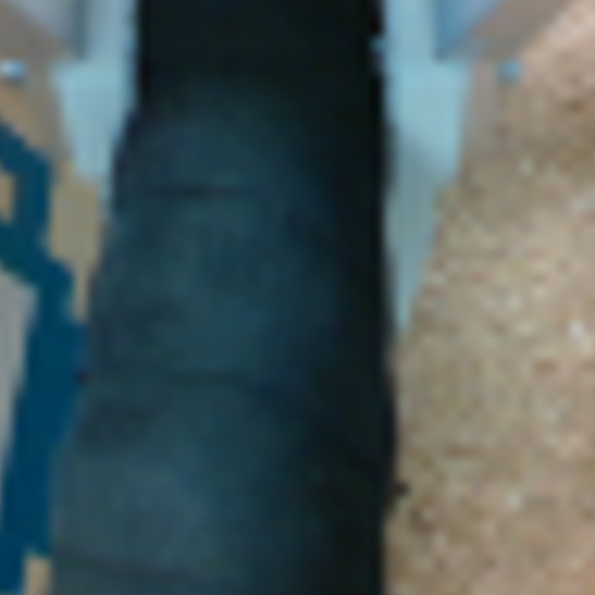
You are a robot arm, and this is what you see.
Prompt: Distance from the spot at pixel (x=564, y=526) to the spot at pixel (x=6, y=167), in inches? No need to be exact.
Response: around 5in

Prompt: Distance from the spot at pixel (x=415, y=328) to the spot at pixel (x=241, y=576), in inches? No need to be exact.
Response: around 7in

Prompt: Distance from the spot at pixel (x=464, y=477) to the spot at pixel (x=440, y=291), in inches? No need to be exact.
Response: around 2in

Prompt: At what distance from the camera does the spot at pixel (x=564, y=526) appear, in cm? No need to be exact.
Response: around 26cm

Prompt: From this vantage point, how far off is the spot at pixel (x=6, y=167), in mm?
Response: around 211mm

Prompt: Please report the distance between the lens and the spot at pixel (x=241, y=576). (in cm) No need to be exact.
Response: around 12cm

